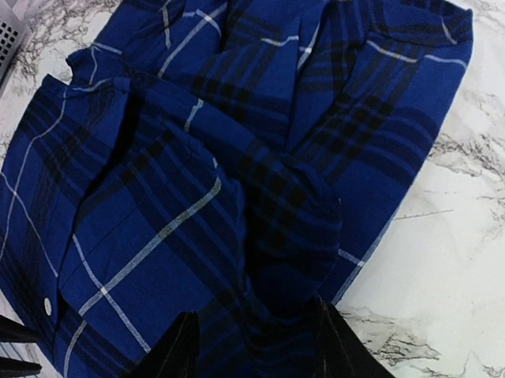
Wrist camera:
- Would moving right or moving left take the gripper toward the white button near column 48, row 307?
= left
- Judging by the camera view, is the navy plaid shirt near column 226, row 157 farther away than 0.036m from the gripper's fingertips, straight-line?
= yep
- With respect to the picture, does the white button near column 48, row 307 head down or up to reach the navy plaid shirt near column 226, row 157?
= up
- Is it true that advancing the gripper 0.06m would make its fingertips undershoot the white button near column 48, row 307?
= nope
